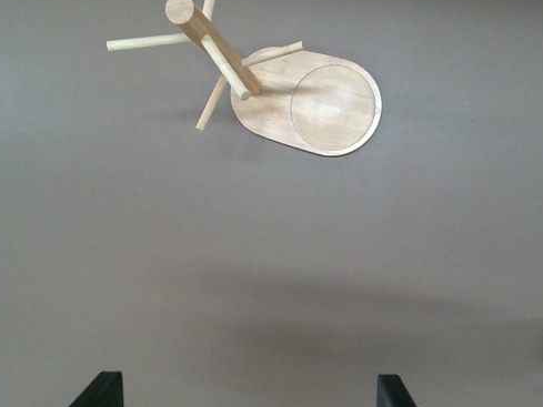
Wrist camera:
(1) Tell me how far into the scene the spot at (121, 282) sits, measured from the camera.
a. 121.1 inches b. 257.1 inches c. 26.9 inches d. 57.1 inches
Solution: c. 26.9 inches
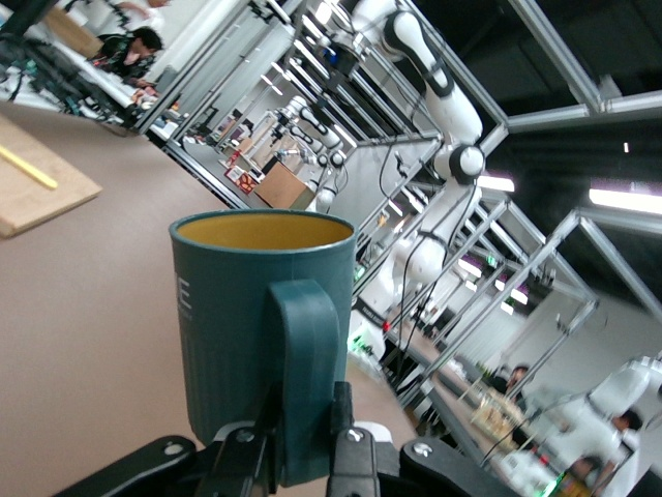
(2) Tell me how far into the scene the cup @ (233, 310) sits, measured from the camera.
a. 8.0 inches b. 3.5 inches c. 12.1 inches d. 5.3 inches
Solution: d. 5.3 inches
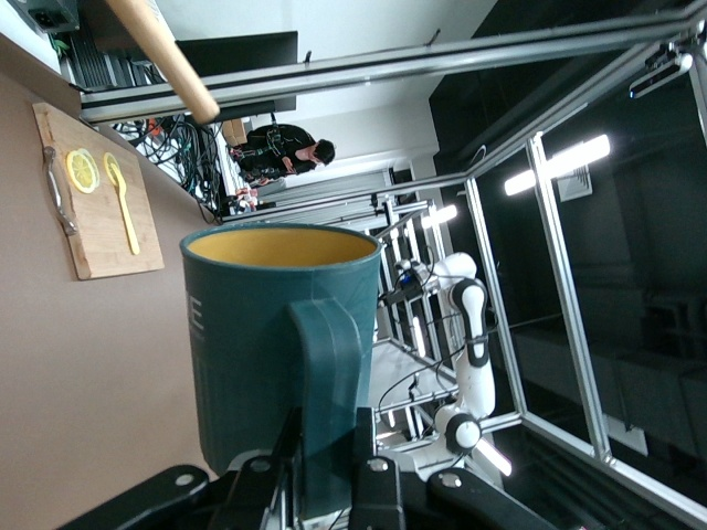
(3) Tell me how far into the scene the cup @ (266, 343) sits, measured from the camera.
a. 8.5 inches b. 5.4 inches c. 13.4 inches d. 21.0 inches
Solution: b. 5.4 inches
